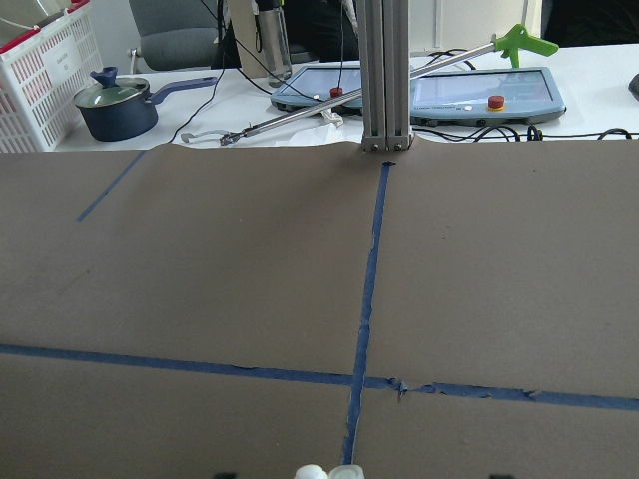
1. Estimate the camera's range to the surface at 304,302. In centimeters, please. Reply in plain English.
In this image, the depth of the surface at 304,302 is roughly 45.1 cm.
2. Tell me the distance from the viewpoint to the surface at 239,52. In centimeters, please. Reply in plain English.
Seen from the camera, the surface at 239,52 lies at a depth of 120.2 cm.
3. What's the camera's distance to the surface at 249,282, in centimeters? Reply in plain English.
The range from the camera to the surface at 249,282 is 48.2 cm.
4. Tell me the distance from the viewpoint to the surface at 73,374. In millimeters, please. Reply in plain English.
Relative to the camera, the surface at 73,374 sits at a depth of 415 mm.
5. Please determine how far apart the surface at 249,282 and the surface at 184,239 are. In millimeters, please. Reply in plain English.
As the crow flies, the surface at 249,282 to the surface at 184,239 is 124 mm.
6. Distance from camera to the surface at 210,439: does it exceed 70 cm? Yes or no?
no
